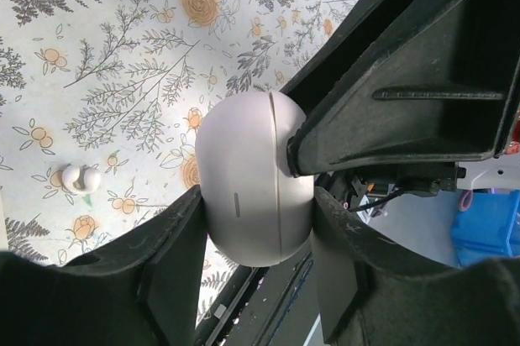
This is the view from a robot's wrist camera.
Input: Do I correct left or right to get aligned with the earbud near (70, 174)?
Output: Left.
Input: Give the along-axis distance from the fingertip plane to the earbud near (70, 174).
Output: Around 8.0 cm.
